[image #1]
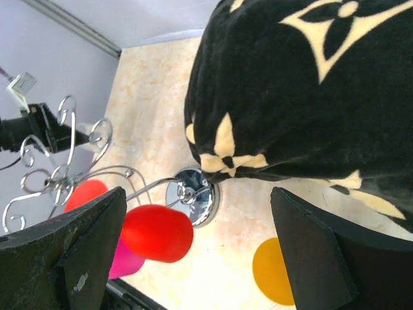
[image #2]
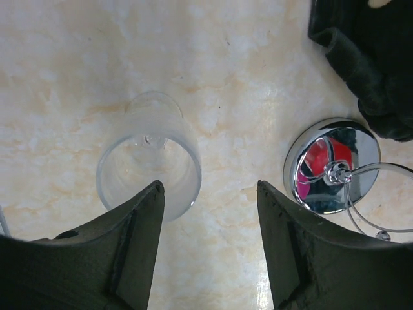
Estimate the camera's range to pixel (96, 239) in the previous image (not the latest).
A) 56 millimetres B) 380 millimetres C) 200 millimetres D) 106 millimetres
D) 106 millimetres
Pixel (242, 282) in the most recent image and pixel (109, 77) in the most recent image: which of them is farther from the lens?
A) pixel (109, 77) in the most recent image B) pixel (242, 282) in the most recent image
B) pixel (242, 282) in the most recent image
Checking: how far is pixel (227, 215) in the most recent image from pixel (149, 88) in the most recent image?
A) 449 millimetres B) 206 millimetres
B) 206 millimetres
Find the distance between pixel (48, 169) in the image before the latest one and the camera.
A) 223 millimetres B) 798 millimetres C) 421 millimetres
B) 798 millimetres
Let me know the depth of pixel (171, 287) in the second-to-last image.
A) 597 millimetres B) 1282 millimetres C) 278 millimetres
A) 597 millimetres
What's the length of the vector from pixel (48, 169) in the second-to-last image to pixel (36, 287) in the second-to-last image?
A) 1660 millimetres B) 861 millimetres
B) 861 millimetres
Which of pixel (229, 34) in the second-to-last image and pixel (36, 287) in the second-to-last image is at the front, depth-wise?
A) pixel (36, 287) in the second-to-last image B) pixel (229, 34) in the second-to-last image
A) pixel (36, 287) in the second-to-last image
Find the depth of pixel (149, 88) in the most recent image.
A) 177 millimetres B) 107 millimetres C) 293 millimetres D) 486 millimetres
C) 293 millimetres
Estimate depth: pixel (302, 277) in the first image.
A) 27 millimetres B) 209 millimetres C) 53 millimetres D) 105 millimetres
D) 105 millimetres
